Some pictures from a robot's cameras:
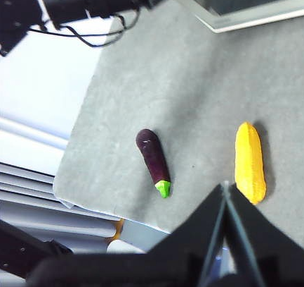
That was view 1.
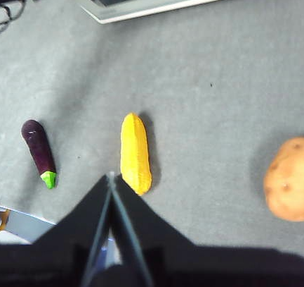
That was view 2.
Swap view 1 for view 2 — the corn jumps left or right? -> left
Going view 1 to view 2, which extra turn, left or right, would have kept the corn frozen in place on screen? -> left
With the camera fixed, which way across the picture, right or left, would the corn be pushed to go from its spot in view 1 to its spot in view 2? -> left
